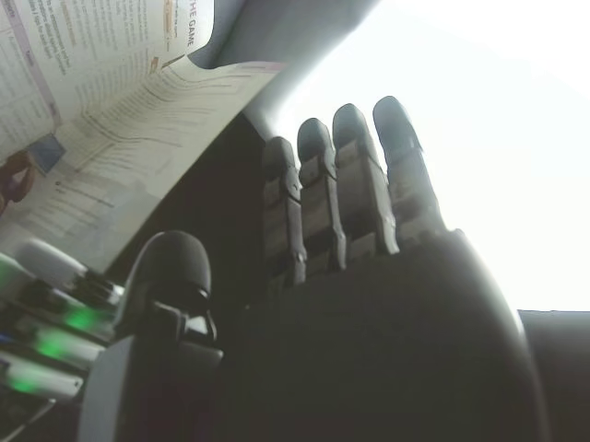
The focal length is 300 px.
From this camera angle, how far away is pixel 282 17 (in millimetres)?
442

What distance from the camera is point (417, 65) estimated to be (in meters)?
0.404

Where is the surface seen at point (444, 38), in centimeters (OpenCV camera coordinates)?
(16.0, -24.4, 37.2)

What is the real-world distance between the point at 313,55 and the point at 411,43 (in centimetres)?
14.7

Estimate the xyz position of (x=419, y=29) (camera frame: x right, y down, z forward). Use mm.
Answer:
(131, -258, 379)

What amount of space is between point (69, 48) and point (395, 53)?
1.187ft

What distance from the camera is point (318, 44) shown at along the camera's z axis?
0.446 meters

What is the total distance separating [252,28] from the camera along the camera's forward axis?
476 millimetres

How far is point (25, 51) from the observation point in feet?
0.595

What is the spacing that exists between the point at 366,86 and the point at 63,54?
365 mm

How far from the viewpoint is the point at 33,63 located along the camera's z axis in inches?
7.52

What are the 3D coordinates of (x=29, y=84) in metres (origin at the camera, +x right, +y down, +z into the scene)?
(-0.193, -0.102, 0.199)

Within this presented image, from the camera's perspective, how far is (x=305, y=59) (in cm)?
47.1

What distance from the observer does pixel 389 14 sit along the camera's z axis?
1.254ft

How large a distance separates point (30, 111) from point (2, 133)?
24mm

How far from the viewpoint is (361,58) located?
0.431m
